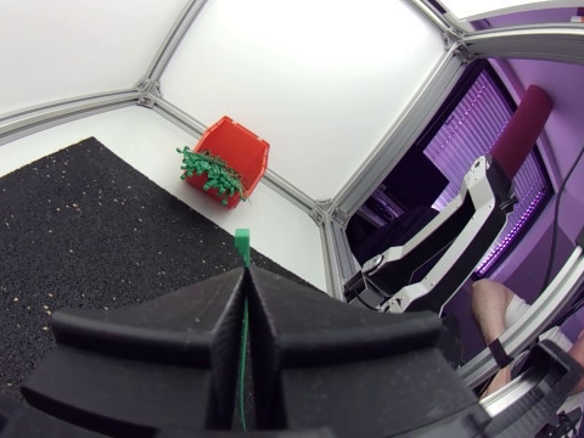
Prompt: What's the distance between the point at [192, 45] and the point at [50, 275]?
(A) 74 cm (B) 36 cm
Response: A

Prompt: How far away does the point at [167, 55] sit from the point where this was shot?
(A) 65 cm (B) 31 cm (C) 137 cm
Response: A

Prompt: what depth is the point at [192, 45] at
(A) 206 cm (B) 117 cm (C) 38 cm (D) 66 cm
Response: D

